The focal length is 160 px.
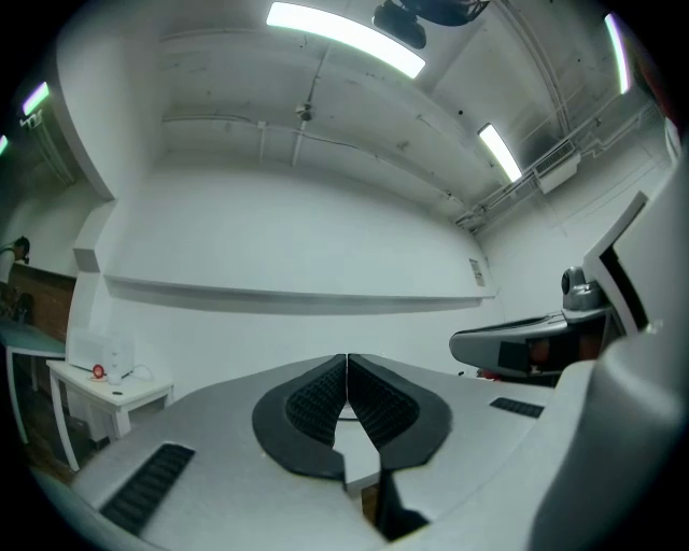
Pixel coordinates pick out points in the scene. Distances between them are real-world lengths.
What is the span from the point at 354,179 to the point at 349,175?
9.2 cm

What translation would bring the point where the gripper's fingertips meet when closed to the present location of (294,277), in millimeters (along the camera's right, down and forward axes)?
(-412, -34, 1126)

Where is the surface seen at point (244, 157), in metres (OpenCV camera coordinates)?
(-1.179, -1.367, 1.470)

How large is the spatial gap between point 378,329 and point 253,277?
120.1 cm

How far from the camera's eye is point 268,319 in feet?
3.883

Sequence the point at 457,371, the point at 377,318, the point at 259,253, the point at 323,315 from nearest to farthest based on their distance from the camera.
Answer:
the point at 259,253
the point at 323,315
the point at 377,318
the point at 457,371

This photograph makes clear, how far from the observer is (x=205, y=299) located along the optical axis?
1025 mm

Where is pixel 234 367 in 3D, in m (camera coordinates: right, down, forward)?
(-0.812, 0.676, 0.948)

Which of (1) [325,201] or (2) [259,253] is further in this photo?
(1) [325,201]

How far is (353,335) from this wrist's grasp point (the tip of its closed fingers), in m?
1.389

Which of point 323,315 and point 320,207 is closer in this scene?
point 323,315

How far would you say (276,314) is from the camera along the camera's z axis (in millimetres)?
1219

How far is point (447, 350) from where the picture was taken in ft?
5.885

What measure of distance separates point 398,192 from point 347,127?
1.193 metres

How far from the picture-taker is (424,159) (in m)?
1.926

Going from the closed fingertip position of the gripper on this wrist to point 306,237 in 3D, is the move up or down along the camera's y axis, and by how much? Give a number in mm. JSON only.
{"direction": "up", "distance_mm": 388}

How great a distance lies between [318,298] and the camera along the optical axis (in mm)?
1406

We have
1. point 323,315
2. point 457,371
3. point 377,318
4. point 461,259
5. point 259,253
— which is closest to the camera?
point 259,253

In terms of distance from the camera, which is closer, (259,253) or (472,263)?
(259,253)

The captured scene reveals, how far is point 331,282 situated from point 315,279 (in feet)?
0.423

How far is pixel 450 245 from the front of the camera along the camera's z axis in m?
2.445

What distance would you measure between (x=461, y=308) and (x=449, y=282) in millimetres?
572

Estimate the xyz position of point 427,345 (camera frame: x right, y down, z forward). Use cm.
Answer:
(95.3, 83.4, 169.4)

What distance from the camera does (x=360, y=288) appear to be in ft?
4.699

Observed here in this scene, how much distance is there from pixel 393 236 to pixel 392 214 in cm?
38.2

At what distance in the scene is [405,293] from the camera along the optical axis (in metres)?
1.629

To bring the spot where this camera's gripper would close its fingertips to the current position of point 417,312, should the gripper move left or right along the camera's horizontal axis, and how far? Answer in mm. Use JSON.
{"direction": "right", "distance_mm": 830}
